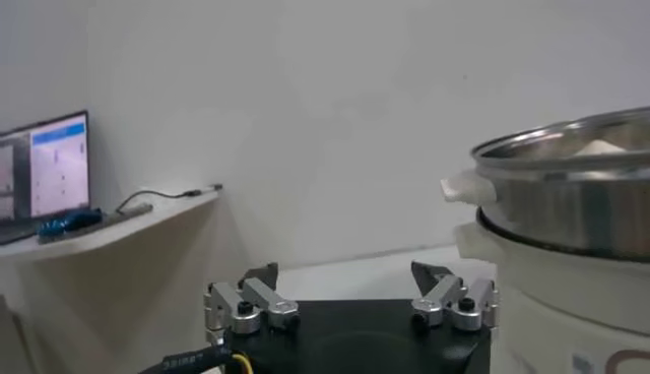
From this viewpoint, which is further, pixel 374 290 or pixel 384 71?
pixel 384 71

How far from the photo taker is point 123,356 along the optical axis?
874 millimetres

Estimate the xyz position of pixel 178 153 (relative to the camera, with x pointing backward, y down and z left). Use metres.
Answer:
(-0.754, -0.082, 0.340)

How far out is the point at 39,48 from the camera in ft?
2.520

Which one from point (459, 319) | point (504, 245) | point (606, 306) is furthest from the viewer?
point (504, 245)

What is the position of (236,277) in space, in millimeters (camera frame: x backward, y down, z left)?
(-782, 205, 216)

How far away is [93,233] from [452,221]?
0.623m

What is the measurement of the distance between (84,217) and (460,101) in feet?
2.284

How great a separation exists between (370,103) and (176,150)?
17.52 inches

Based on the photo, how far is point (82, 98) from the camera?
772mm

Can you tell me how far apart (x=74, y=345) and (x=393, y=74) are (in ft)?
3.506

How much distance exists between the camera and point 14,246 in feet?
1.758

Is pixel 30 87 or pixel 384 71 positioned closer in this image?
pixel 384 71

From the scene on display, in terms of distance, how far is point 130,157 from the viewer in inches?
30.52

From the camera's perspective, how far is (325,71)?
2.194ft

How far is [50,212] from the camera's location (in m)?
0.797

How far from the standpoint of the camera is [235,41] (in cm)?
68.7

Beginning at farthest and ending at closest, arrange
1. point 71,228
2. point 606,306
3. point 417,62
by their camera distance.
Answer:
1. point 417,62
2. point 71,228
3. point 606,306

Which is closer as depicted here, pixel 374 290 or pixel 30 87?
pixel 374 290

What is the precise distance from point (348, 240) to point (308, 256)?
0.100m

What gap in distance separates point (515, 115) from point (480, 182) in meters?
0.397

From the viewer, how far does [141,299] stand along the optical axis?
83.2 cm

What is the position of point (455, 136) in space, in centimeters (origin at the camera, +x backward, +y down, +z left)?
(-65.0, -10.4, -24.9)
